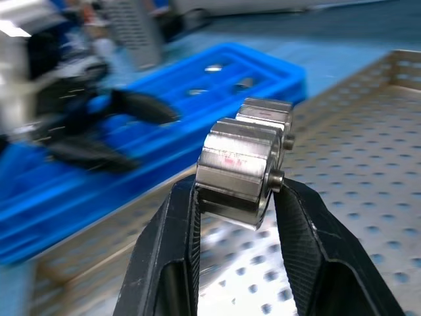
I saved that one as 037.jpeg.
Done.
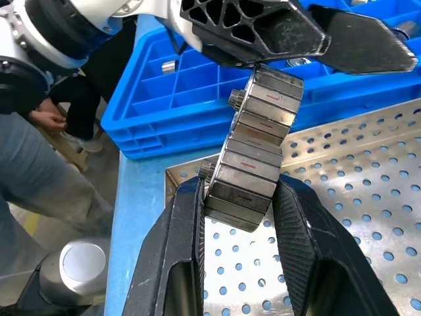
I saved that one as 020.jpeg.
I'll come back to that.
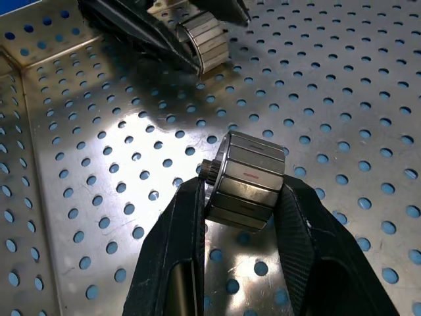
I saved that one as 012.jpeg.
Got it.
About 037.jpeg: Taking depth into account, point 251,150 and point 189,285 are 4cm apart.
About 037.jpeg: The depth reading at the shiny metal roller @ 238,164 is 8cm.
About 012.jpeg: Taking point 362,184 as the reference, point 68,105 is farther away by 6cm.
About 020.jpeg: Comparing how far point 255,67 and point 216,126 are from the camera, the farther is point 216,126.
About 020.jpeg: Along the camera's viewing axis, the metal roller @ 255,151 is 9cm out.
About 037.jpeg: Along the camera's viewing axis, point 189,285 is 6cm out.
